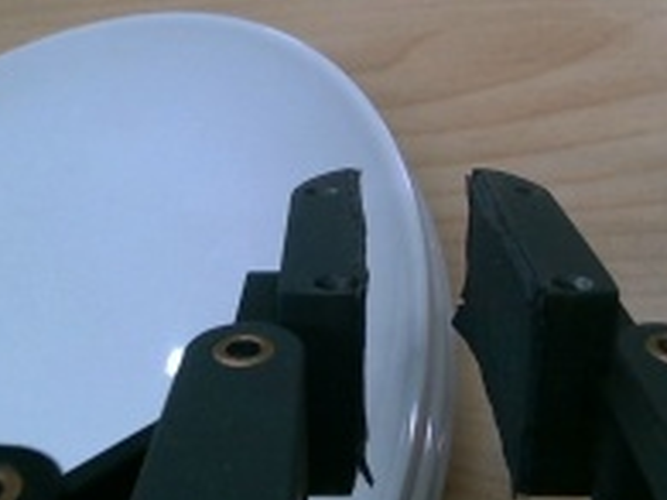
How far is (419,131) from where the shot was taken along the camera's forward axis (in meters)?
0.182

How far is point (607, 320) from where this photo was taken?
0.238 ft

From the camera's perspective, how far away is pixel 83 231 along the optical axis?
7.50 inches

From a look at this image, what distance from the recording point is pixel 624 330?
0.244 ft

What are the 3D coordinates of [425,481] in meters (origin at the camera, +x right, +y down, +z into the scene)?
(0.012, 0.030, 0.099)

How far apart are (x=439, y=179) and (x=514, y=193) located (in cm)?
8.0

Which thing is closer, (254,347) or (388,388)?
(254,347)

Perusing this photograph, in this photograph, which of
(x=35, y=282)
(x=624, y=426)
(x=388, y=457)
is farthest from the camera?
(x=35, y=282)

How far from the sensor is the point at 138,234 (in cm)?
18.3

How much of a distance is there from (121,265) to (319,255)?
0.375 feet

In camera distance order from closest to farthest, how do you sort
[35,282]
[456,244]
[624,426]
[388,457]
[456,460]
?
[624,426] < [388,457] < [456,460] < [456,244] < [35,282]

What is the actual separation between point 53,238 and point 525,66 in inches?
5.01

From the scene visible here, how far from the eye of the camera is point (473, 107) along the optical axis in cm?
18.0

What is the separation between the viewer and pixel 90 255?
0.187m

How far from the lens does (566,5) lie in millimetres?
186

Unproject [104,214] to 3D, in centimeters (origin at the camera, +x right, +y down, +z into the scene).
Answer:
(-5.8, -0.9, 19.0)

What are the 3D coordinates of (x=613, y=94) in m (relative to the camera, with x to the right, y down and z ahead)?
(0.064, -0.036, 0.166)

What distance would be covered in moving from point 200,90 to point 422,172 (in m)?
0.058

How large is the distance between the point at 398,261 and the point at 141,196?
0.090 m

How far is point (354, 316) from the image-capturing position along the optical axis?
74mm

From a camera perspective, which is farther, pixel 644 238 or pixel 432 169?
pixel 432 169

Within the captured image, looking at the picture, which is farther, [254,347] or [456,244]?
[456,244]

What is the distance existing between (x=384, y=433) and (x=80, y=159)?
130mm
